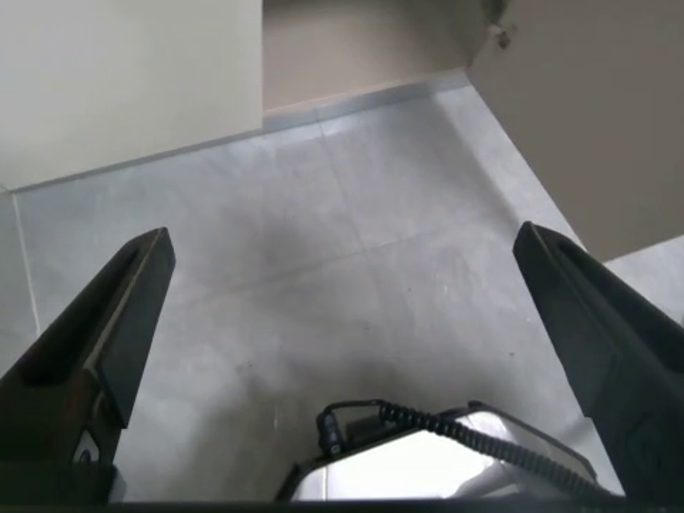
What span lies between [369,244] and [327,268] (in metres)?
0.088

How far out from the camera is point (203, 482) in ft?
2.272

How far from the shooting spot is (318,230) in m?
0.799

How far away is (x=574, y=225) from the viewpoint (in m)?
0.736

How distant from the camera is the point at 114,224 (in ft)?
2.367

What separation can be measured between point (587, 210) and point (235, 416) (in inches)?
24.32

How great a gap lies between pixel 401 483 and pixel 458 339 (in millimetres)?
356

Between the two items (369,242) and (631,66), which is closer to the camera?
(631,66)

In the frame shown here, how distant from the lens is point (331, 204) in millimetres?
815

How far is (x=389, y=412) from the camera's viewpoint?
0.535 metres

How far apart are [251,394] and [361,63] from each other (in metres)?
0.556

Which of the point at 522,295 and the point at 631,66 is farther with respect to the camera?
the point at 522,295

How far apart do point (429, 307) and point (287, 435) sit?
1.051 ft

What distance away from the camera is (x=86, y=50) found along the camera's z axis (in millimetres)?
468

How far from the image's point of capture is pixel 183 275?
72.6 cm

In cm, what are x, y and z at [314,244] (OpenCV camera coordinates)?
(-4.8, -2.0, 79.2)

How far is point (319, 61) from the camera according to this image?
0.733m

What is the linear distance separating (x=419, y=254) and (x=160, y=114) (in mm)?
478

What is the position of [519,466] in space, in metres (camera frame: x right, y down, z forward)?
(0.198, 0.236, 0.527)

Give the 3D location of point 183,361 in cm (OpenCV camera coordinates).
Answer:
(-24.8, 16.4, 70.9)
